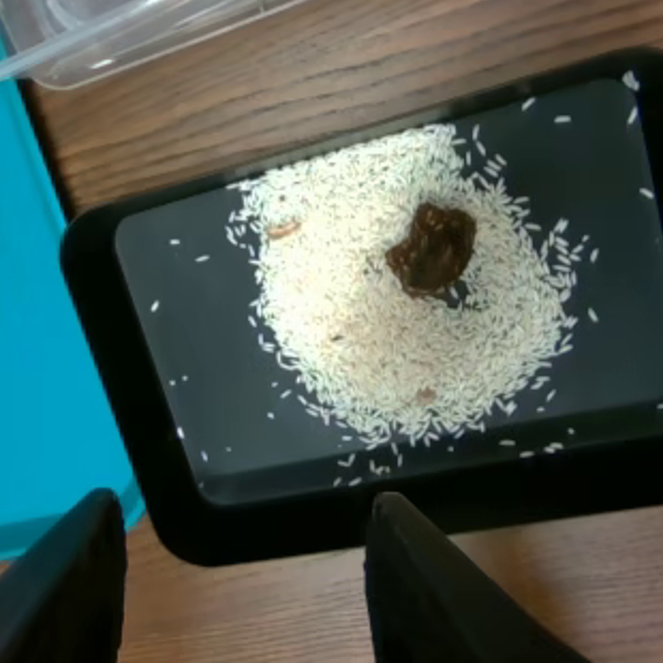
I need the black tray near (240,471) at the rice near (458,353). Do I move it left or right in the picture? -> right
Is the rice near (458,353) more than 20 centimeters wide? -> no
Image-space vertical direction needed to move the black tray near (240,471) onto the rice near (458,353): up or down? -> up
